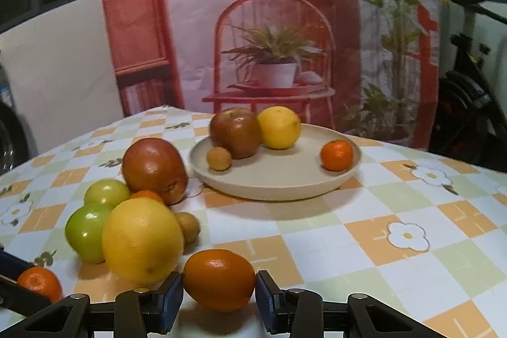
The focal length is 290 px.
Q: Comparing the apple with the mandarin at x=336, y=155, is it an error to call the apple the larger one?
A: no
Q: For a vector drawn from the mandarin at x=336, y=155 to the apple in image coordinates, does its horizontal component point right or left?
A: left
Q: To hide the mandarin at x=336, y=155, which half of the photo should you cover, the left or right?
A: right
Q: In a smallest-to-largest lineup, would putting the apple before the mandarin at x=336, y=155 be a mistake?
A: yes
